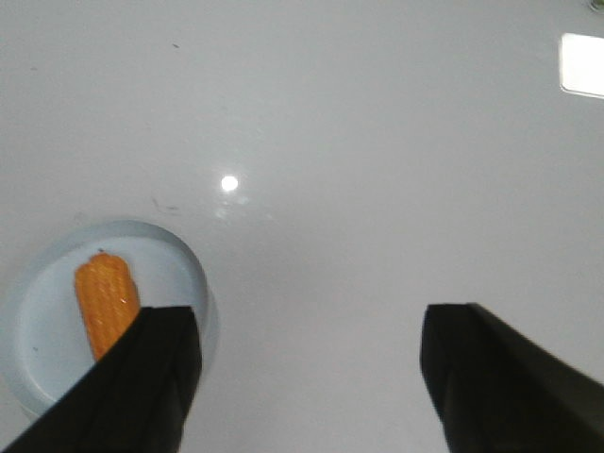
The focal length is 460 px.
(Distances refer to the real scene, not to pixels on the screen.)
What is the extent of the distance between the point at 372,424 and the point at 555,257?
0.24m

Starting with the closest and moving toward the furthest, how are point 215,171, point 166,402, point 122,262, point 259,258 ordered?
point 166,402, point 122,262, point 259,258, point 215,171

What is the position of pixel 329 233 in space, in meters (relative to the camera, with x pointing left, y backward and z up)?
(-0.031, -0.466, -0.018)

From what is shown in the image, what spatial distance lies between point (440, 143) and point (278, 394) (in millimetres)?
311

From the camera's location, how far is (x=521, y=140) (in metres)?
0.52

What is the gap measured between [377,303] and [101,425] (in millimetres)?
382

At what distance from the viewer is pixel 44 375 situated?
40.5cm

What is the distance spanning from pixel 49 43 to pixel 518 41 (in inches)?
22.26

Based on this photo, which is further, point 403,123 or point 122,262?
point 403,123

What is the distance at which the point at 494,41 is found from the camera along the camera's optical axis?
0.58 metres

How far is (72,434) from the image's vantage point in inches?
2.84

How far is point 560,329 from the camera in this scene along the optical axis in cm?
43.4

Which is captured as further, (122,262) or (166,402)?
(122,262)

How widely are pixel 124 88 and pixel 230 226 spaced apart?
0.21 m

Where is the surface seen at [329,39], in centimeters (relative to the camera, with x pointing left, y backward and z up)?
(-3.8, -57.0, 21.5)

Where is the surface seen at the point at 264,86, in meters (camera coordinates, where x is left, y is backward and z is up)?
(0.039, -0.538, 0.149)

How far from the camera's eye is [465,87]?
0.55 meters

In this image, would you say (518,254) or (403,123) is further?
(403,123)

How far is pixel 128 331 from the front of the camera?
10.1 centimetres

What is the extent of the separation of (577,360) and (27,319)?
0.50 meters

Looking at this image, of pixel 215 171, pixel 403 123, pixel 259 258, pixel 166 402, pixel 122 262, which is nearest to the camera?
pixel 166 402

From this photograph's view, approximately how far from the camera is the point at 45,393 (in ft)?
1.31

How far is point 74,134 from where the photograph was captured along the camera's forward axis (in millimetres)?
504
